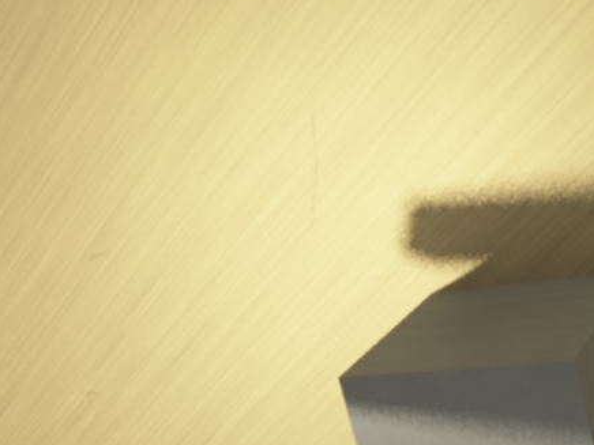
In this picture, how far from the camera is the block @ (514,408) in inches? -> 4.3
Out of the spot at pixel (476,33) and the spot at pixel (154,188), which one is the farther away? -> spot at pixel (154,188)
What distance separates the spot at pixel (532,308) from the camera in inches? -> 4.9
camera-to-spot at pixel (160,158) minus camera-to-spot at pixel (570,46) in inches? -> 1.4
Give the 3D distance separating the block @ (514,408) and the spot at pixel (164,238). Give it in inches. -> 2.8
